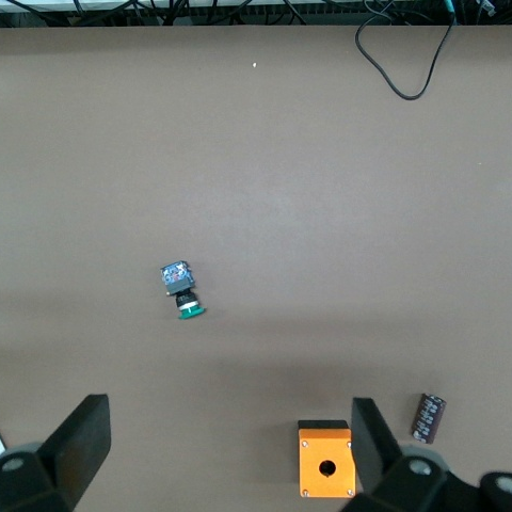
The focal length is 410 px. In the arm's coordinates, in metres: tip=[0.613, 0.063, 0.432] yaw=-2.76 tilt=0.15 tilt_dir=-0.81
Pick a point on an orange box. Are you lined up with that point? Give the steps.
Orange box: pixel (326, 461)
Going straight down, the gripper lands at: (268, 304)
Gap right in the picture ≈ 0.076 m
Gap up in the picture ≈ -0.204 m
Picture right, in the arm's axes = (cos(yaw), sin(yaw)) = (cos(-2.76), sin(-2.76)) = (-0.928, -0.372)
Picture up, in the arm's axes = (-sin(yaw), cos(yaw)) = (0.372, -0.928)
Move = gap right × picture right + gap up × picture up = 0.076 × (-0.928, -0.372) + (-0.204) × (0.372, -0.928) = (-0.146, 0.161) m
New position = tip + move = (0.613, 0.063) + (-0.146, 0.161) = (0.467, 0.224) m
Distance to move = √((-0.146)² + 0.161²) = 0.217 m
Lined up (within 0.02 m)? 0.217 ≥ 0.02, so no
